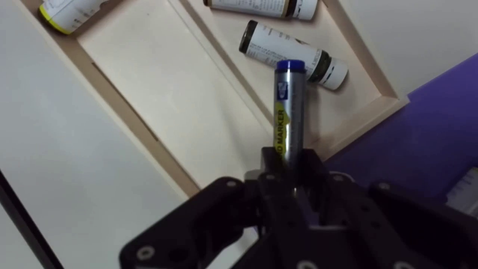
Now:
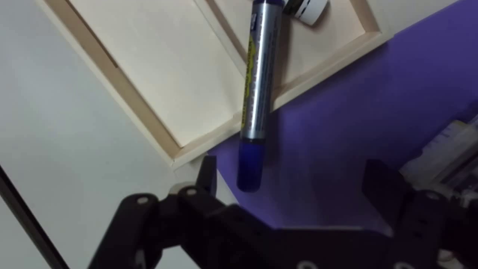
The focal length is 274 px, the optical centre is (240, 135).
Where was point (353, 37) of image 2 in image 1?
[371, 99]
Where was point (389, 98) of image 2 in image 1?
[409, 149]
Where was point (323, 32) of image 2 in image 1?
[343, 94]
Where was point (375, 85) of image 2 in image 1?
[395, 138]
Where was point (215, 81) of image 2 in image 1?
[246, 144]
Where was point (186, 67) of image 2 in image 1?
[218, 133]
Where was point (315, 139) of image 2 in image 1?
hidden
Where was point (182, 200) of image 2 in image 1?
on the gripper
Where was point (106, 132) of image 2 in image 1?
[143, 195]
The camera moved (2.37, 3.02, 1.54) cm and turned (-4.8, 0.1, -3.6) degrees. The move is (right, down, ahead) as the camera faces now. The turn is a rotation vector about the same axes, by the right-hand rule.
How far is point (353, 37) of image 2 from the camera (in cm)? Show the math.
In image 1: (371, 99)
Lens distortion: small
With the camera's turn undone = (371, 99) rotated by (4.8, -0.1, 3.6) degrees = (375, 84)
Disparity in y = 84 - 37 = 47 px
Pixels from centre = 84 - 135 = -51 px
Depth = (focal length * move down - pixels from centre * move ahead) / disparity = (274 * 3.02 - (-51) * 1.54) / 47 = (827.48 - (-78.54)) / 47 = 906.02 / 47 = 19.3 cm
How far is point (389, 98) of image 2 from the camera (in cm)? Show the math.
In image 1: (409, 149)
Lens distortion: small
With the camera's turn undone = (409, 149) rotated by (4.8, -0.1, 3.6) degrees = (407, 137)
Disparity in y = 137 - 98 = 39 px
Pixels from centre = 137 - 135 = 2 px
Depth = (focal length * move down - pixels from centre * move ahead) / disparity = (274 * 3.02 - 2 * 1.54) / 39 = (827.48 - 3.08) / 39 = 824.4 / 39 = 21.1 cm
